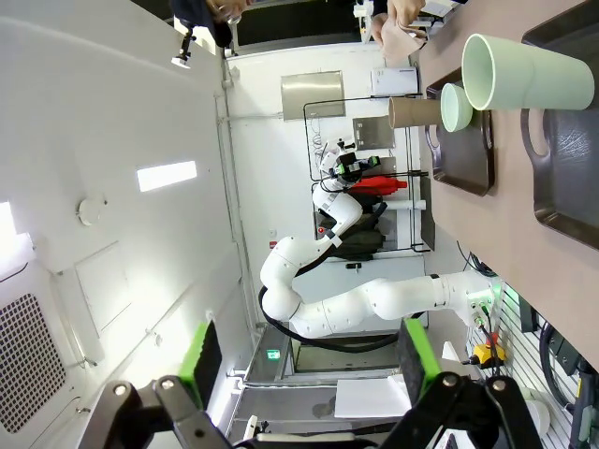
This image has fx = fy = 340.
Which is the closer of the two, the pale green cup at (524,76) or the spot at pixel (318,286)?
(A) the pale green cup at (524,76)
(B) the spot at pixel (318,286)
A

Work out how far the spot at pixel (372,407) is from the camera's viewpoint.
(A) 1.85 metres
(B) 1.06 metres
B

If you measured from the camera, would the spot at pixel (144,236) or the spot at pixel (478,308) be closer?
(A) the spot at pixel (144,236)
(B) the spot at pixel (478,308)
B

Say whether the spot at pixel (578,338) is located less than 0.16 metres from the camera that shot this.
(A) Yes
(B) No
B

From the camera's point of view, is the spot at pixel (295,198) more than 8 metres away?
(A) Yes
(B) No
B

Checking: how far is the spot at pixel (326,72) from my camera right now?
(A) 5.78 metres
(B) 11.75 metres
(C) 8.24 metres
(D) 4.06 metres
D

Compute the norm of the vector from the pale green cup at (524,76) to the spot at pixel (295,198).
(A) 4.20 metres
(B) 11.61 metres
(C) 2.52 metres
(D) 6.98 metres
A

How far are the spot at pixel (144,236) and the spot at pixel (372,407) from each other?
(A) 3.18 metres
(B) 4.96 metres
(C) 2.04 metres
C

